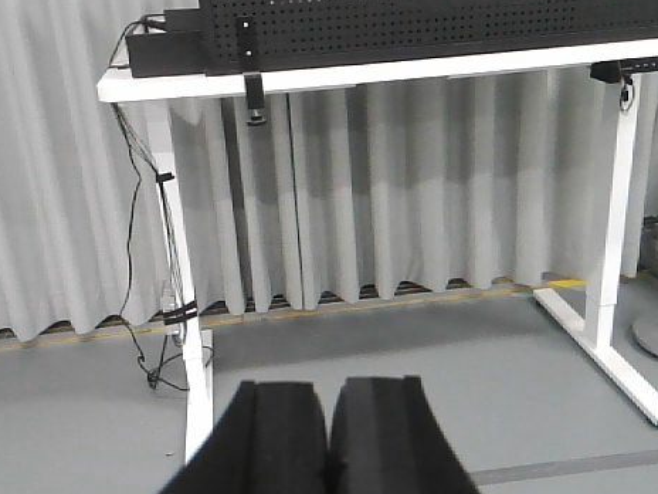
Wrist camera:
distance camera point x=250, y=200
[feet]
It's roughly 6.4 ft from the lens.

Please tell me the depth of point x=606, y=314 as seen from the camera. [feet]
Point x=606, y=314 sits about 5.9 ft away.

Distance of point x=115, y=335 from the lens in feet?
Roughly 6.8 ft.

